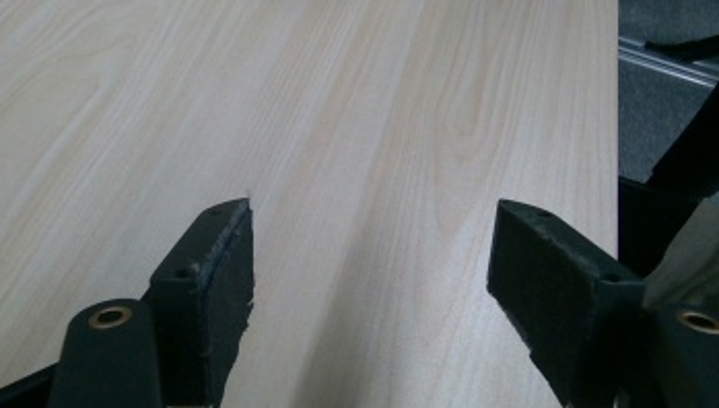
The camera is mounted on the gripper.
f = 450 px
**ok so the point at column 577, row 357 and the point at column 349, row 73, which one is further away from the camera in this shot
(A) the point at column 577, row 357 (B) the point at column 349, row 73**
B

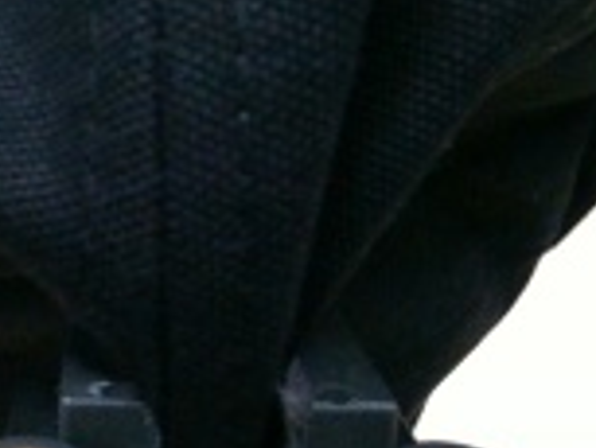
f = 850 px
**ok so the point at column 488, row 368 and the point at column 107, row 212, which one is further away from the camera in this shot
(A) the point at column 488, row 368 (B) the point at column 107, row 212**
A

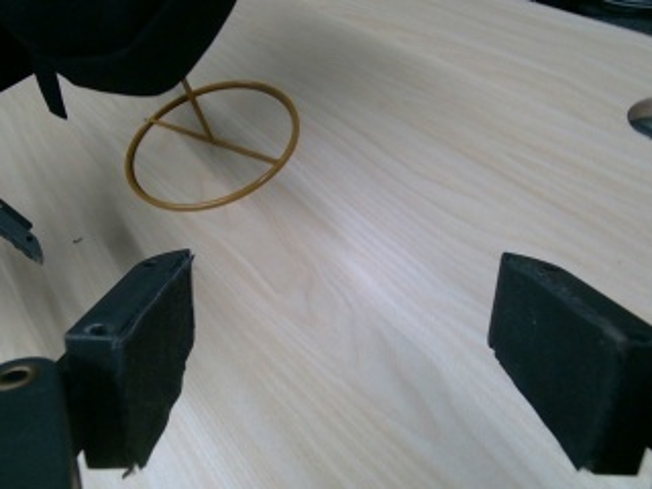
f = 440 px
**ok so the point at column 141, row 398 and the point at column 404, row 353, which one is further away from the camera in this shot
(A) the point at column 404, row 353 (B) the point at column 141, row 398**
A

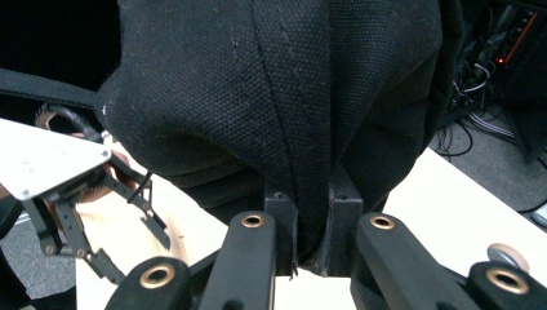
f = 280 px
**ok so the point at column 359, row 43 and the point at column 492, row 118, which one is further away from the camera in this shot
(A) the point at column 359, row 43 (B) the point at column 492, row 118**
B

